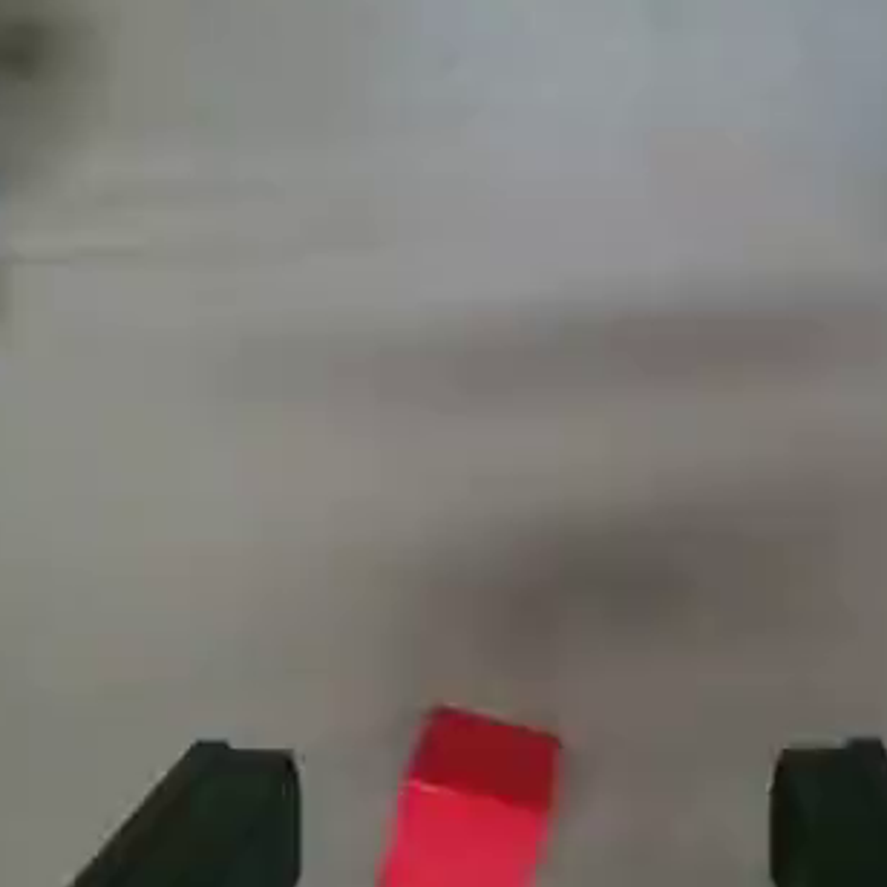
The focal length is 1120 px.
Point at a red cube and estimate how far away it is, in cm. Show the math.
Location: (467, 813)
Endpoints: (395, 799), (546, 838)
Size in pixels = sqrt((546 - 395)**2 + (838 - 799)**2) = 156 px
True size ~ 5.1 cm
Depth = focal length * true size / size in pixels = 1120 * 5.1 / 156 = 36.6 cm
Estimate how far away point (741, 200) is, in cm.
35.8
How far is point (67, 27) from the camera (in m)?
0.352
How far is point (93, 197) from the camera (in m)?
0.363
